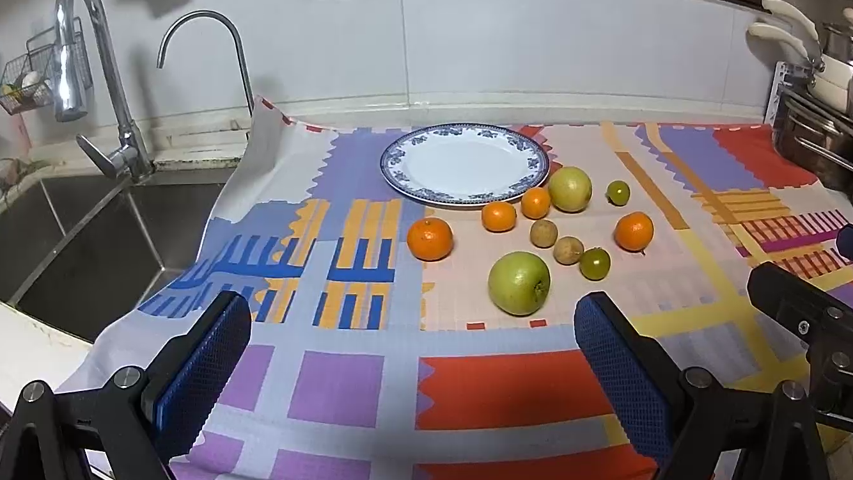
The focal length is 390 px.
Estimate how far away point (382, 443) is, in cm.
20.8
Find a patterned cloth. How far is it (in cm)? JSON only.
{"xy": [390, 419], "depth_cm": 22.4}
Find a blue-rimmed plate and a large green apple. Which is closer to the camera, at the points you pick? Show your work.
Blue-rimmed plate: at (447, 165), depth ≈ 51.9 cm
Large green apple: at (518, 280), depth ≈ 27.9 cm
Depths: 27.9 < 51.9
Closer: large green apple
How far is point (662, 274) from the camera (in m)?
0.313
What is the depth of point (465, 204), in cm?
41.8
